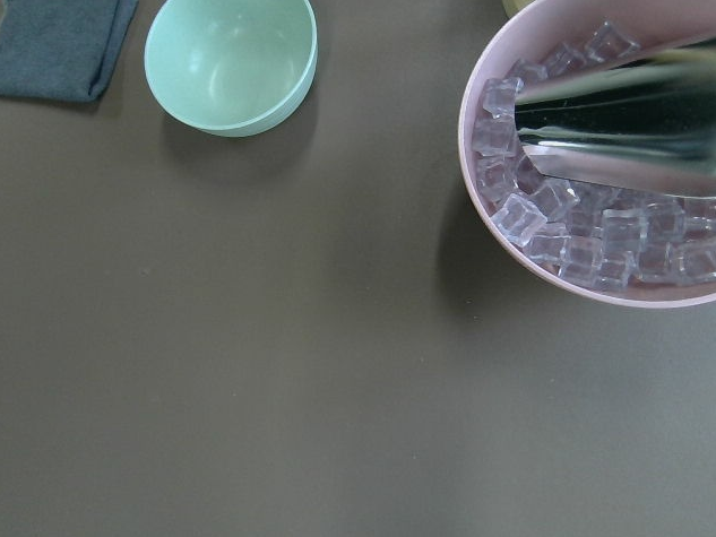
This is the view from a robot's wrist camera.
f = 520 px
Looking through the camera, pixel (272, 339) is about 40.1 centimetres away.
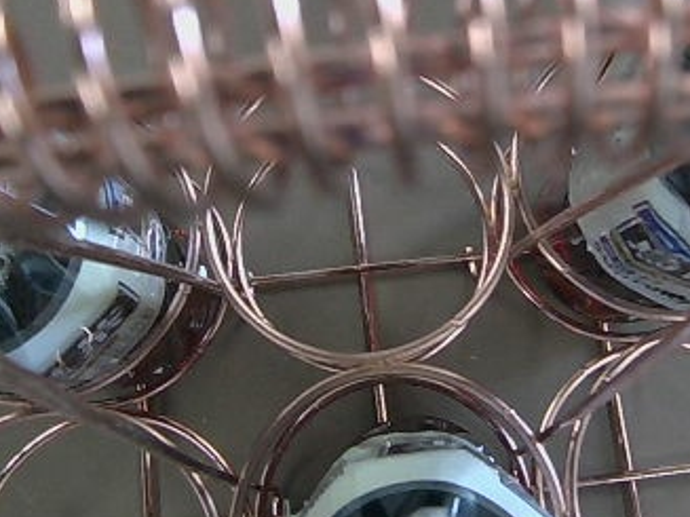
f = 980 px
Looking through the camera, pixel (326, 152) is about 11.5 centimetres away.
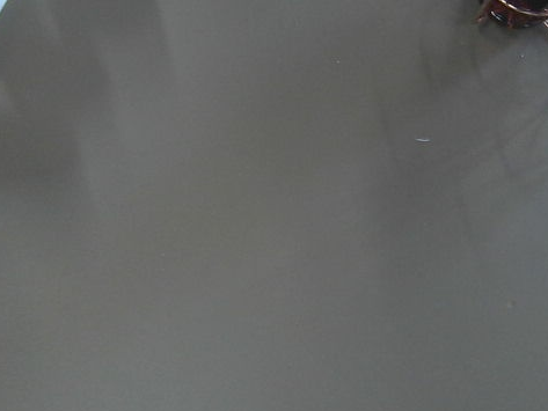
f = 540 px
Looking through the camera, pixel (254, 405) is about 41.8 centimetres away.
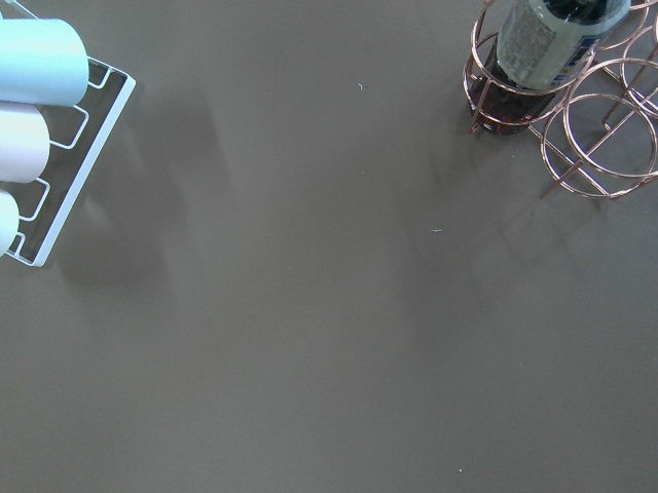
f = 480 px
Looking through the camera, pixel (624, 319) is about 41.4 centimetres away.
